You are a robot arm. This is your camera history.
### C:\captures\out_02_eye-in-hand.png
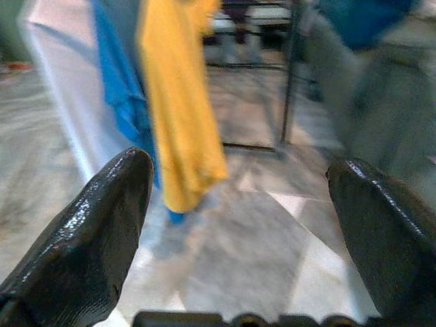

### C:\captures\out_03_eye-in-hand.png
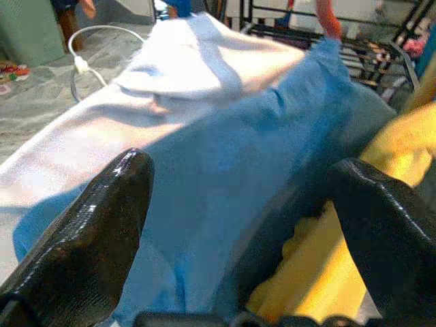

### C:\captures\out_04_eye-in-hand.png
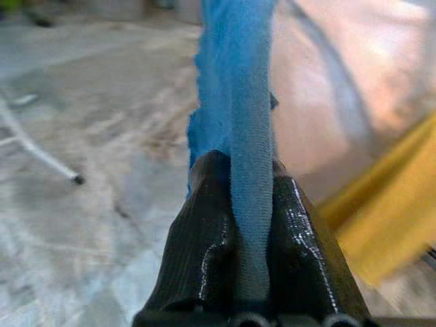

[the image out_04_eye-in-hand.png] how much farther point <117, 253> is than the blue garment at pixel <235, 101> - 74.4 cm
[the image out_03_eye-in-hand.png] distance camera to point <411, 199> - 6.9 cm
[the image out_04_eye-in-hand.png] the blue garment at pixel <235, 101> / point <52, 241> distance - 94.4 cm
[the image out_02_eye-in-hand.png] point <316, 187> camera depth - 99.5 cm
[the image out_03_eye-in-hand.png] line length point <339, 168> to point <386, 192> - 2.4 cm
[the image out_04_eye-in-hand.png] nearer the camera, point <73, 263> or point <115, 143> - Point <73, 263>
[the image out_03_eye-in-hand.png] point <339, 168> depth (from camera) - 9.6 cm
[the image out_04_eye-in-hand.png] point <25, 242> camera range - 82.4 cm
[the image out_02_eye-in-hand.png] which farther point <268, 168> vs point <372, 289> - Point <268, 168>
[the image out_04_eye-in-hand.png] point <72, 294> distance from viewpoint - 74.3 cm
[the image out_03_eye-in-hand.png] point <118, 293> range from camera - 7.5 cm
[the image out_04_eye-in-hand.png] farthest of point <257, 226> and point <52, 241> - Point <52, 241>
